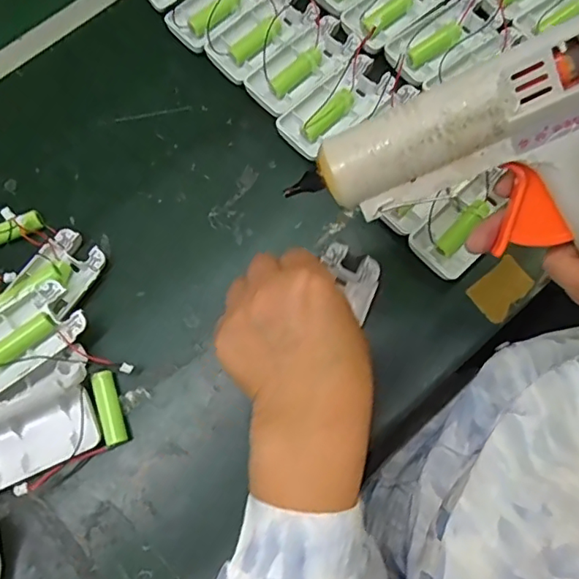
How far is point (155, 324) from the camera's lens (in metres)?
0.39

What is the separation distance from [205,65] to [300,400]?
0.967 ft

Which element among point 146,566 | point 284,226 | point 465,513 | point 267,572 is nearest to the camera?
point 465,513

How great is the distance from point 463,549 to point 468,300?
0.633 feet

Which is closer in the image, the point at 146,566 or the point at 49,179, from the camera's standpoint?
the point at 146,566

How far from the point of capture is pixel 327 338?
0.28 m

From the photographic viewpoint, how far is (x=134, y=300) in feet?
1.28

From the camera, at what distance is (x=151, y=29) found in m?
0.44

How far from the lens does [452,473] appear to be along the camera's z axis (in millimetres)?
366

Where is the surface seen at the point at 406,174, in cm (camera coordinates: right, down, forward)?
(5.9, -5.8, 26.9)

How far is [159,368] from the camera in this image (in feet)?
1.24

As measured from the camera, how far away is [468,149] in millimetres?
264

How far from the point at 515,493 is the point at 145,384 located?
0.793 feet

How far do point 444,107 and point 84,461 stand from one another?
31.0cm

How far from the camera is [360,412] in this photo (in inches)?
10.92

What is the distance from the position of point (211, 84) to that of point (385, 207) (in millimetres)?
222

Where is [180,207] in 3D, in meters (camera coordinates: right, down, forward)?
(-0.082, -0.062, 0.407)

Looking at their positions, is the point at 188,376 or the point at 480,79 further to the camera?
the point at 188,376

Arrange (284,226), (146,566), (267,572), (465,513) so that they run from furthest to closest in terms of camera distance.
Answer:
(284,226) > (146,566) > (267,572) > (465,513)

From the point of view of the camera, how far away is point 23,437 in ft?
1.19

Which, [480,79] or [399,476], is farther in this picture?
[399,476]

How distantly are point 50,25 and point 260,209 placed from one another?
241 millimetres

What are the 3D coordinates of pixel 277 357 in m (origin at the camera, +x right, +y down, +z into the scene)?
(-0.006, 0.036, 0.284)
